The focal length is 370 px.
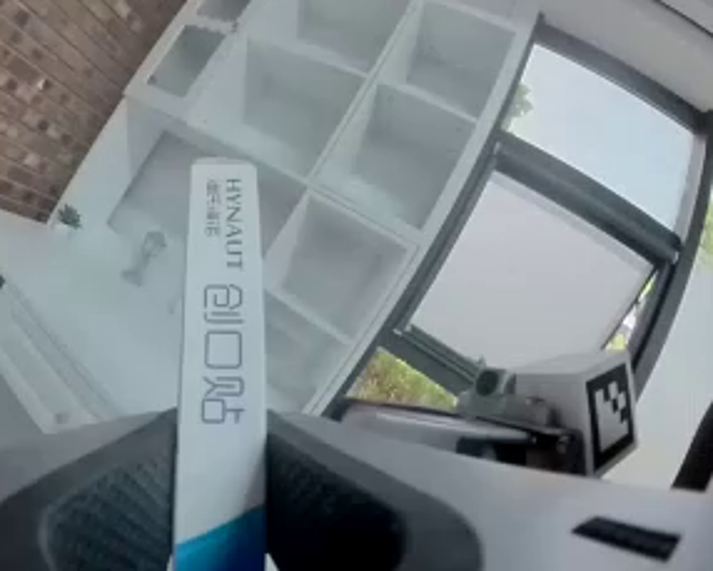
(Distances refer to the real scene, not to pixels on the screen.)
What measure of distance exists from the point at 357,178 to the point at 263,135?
0.353 meters

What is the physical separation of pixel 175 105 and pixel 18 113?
489mm

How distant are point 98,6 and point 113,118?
368 millimetres

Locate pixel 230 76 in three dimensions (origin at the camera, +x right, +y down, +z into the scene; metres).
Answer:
(-0.335, -0.617, 0.956)

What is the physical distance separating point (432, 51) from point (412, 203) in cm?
48.2

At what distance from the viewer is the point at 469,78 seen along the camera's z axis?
108.9cm

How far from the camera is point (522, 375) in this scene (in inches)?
9.97

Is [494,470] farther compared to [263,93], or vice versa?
[263,93]

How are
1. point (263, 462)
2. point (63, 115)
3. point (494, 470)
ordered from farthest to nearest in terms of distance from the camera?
point (63, 115) > point (263, 462) > point (494, 470)

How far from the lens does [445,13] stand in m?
0.915

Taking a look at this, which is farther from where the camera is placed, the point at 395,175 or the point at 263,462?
the point at 395,175

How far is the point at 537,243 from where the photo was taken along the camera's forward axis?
4.136ft

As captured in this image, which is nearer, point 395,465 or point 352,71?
point 395,465

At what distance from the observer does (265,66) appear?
1046mm

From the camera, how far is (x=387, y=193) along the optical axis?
1086 mm

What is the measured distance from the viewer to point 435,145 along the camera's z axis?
3.412 feet

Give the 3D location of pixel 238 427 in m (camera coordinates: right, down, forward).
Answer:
(-0.031, 0.041, 0.100)

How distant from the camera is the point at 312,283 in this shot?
114.0 centimetres

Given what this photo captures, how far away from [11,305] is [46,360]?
0.477ft

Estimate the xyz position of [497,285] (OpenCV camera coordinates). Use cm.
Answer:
(44.7, 0.5, 125.8)

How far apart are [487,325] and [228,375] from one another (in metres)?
1.241

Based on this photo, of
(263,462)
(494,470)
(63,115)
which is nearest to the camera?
(494,470)

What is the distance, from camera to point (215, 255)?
0.105 m
